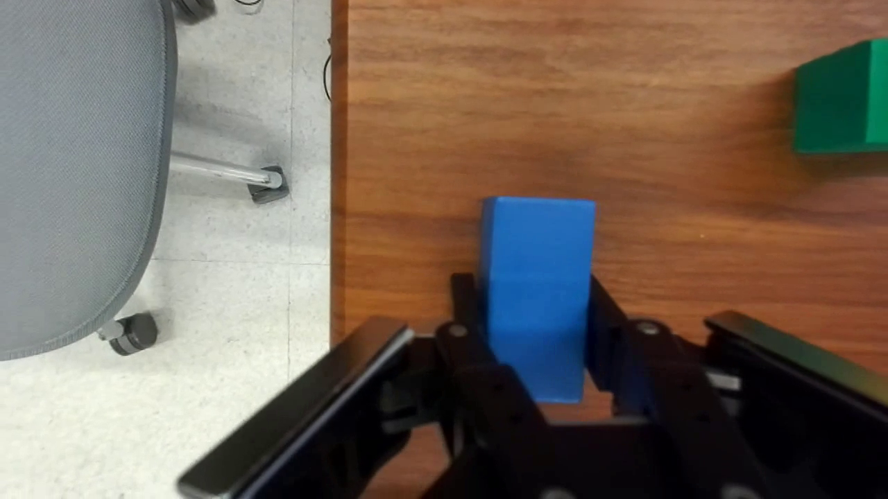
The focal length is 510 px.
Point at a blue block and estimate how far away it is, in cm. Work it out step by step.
Location: (535, 274)
Opposite edges: (482, 297), (587, 302)
Apparent span = √((587 - 482)² + (302 - 297)²) = 105 px
Real span ≈ 3.1 cm
Distance = focal length · real span / apparent span = 510 · 3.1 / 105 = 15.1 cm
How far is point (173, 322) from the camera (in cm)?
92.0
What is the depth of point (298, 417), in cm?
9.4
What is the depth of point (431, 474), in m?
0.191
